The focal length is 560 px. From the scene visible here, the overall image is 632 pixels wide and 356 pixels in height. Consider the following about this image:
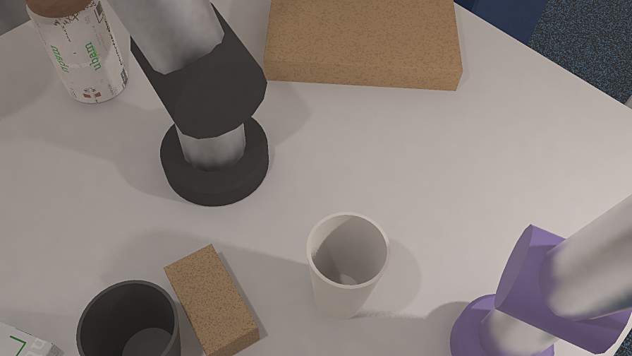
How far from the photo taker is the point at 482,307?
519 mm

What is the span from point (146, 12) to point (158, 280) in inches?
10.92

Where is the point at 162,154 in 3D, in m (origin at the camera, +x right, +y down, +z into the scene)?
(-0.166, -0.026, 0.600)

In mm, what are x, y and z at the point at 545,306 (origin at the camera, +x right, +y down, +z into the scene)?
(155, 87, 374)

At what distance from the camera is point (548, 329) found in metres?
0.39

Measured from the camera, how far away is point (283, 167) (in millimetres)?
638

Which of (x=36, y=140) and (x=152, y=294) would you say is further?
(x=36, y=140)

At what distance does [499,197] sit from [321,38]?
29.1cm

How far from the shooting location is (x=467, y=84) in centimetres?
71.8

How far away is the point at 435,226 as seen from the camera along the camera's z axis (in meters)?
0.60

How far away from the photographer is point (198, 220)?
597 millimetres

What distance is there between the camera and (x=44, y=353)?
48.8 centimetres

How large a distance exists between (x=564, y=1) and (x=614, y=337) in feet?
7.21

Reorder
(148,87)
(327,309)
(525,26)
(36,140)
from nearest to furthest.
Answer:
(327,309) → (36,140) → (148,87) → (525,26)

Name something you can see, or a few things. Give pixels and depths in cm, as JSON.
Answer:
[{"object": "box", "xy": [212, 303], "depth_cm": 50.7}, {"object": "cup", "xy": [345, 262], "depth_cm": 54.6}]

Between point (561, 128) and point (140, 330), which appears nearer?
point (140, 330)

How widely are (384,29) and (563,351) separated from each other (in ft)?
1.40

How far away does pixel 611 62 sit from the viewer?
2.06 m
